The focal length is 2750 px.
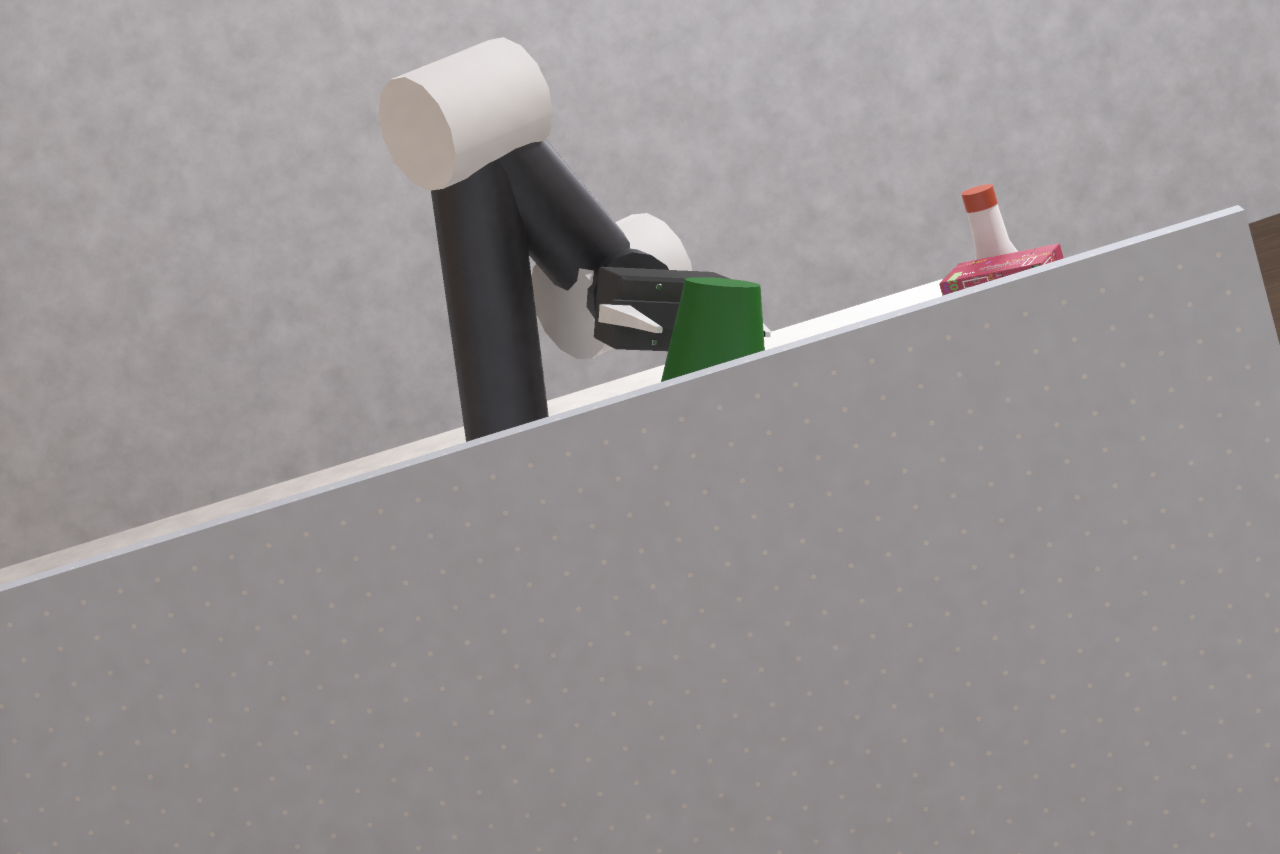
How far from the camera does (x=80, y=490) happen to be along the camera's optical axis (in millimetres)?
5390

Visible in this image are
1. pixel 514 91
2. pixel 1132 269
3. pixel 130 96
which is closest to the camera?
pixel 1132 269

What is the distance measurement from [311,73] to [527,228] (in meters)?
3.135

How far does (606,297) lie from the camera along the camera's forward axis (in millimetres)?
2179

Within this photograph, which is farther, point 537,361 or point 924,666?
point 537,361

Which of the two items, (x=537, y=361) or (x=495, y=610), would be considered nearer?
(x=495, y=610)

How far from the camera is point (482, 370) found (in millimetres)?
2272

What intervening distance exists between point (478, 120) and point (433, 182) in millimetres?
66

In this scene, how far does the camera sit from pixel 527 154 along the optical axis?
2.205 metres

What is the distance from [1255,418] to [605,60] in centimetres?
349.9

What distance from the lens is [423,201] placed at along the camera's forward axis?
5.370 meters

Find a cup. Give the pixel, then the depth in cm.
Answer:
(714, 325), 203.2 cm

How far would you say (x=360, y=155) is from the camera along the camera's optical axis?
533.4cm

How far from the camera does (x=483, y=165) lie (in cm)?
218.3

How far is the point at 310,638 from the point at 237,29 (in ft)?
11.193

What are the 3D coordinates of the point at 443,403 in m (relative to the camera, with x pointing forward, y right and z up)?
(5.459, -0.390, 0.047)

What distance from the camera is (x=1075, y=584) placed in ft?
6.578

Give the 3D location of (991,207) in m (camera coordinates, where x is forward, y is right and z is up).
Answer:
(2.507, 0.320, 0.200)
